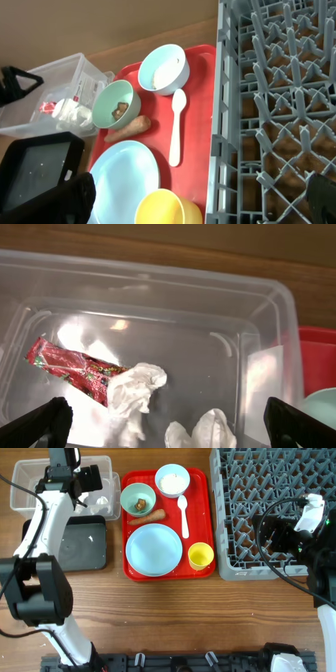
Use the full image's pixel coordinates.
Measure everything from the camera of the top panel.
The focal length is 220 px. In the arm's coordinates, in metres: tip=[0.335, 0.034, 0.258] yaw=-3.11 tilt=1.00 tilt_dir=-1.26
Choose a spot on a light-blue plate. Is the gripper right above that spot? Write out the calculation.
Light-blue plate: at (124, 178)
Going straight down, the gripper lands at: (276, 215)
Offset right in the image ≈ -0.281 m
Offset up in the image ≈ 0.070 m
Image right, in the arm's axes = (cos(yaw), sin(yaw)) = (cos(-3.11), sin(-3.11)) = (-1.000, -0.032)
Image up, in the arm's axes = (-sin(yaw), cos(yaw)) = (0.032, -1.000)
Move = offset right × image right + offset up × image up = -0.281 × (-1.000, -0.032) + 0.070 × (0.032, -1.000) = (0.283, -0.061) m
New position = tip + move = (0.335, 0.034) + (0.283, -0.061) = (0.618, -0.027) m
Distance to move = √(0.283² + (-0.061)²) = 0.289 m
Lined up (within 0.02 m)? 0.289 ≥ 0.02, so no
